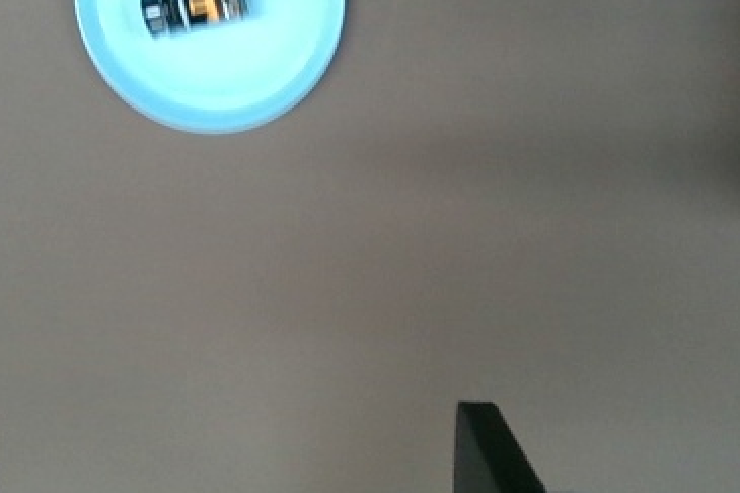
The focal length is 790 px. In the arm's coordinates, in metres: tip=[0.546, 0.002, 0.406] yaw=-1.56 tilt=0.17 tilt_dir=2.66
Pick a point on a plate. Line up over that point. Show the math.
Plate: at (211, 84)
Going straight down, the gripper lands at: (306, 96)
Gap right in the picture ~ -0.068 m
Gap up in the picture ~ 0.010 m
Picture right, in the arm's axes = (cos(yaw), sin(yaw)) = (cos(-1.56), sin(-1.56)) = (0.011, -1.000)
Picture up, in the arm's axes = (-sin(yaw), cos(yaw)) = (1.000, 0.011)
Move = gap right * picture right + gap up * picture up = -0.068 * (0.011, -1.000) + 0.010 * (1.000, 0.011) = (0.009, 0.068) m
Goal = tip + move = (0.546, 0.002) + (0.009, 0.068) = (0.555, 0.070) m
Length of the move = sqrt(0.009**2 + 0.068**2) = 0.069 m
Already lined up (within 0.02 m)? 0.069 >= 0.02, so no
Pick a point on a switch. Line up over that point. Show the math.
Switch: at (199, 5)
Going straight down, the gripper lands at: (306, 96)
Gap right in the picture ~ -0.068 m
Gap up in the picture ~ 0.068 m
Picture right, in the arm's axes = (cos(yaw), sin(yaw)) = (cos(-1.56), sin(-1.56)) = (0.011, -1.000)
Picture up, in the arm's axes = (-sin(yaw), cos(yaw)) = (1.000, 0.011)
Move = gap right * picture right + gap up * picture up = -0.068 * (0.011, -1.000) + 0.068 * (1.000, 0.011) = (0.067, 0.069) m
Goal = tip + move = (0.546, 0.002) + (0.067, 0.069) = (0.613, 0.071) m
Length of the move = sqrt(0.067**2 + 0.069**2) = 0.096 m
Already lined up (within 0.02 m)? 0.096 >= 0.02, so no
